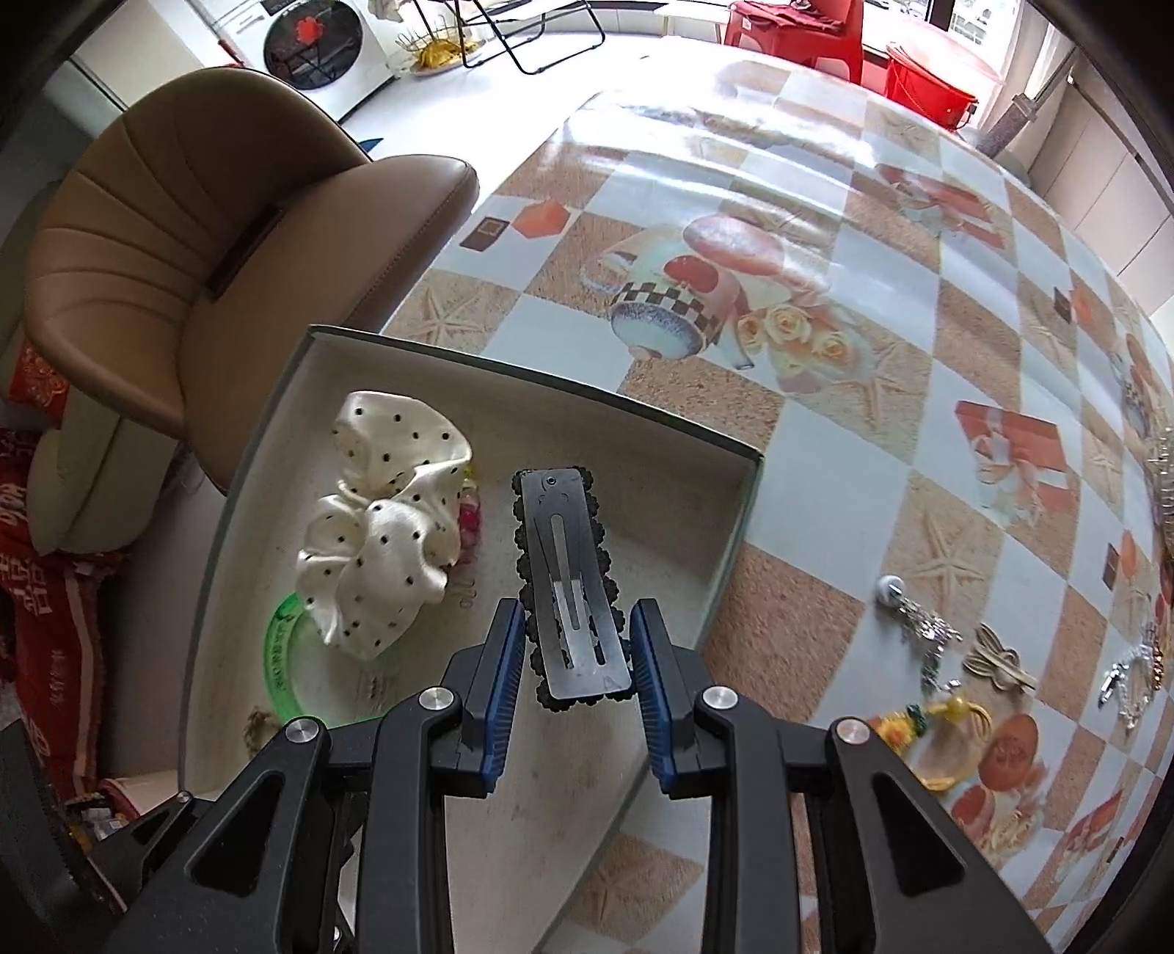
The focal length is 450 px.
- the black scalloped snap hair clip located at x=569, y=588 real width: 2.7 cm.
- object length the black scalloped snap hair clip located at x=569, y=588: 7.1 cm.
- distance camera to the scrunchie located at x=382, y=536: 12.9 cm.
